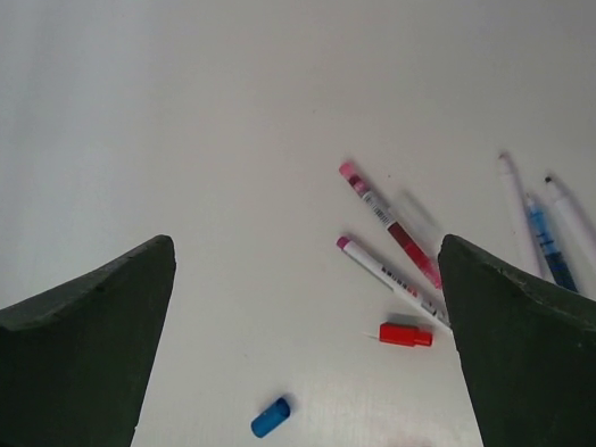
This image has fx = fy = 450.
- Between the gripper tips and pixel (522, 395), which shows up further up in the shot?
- the gripper tips
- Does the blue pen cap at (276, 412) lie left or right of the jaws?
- left
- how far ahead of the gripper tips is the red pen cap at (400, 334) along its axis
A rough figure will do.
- 1 inch
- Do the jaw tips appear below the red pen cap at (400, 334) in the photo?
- no
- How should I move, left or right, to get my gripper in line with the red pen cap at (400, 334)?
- right
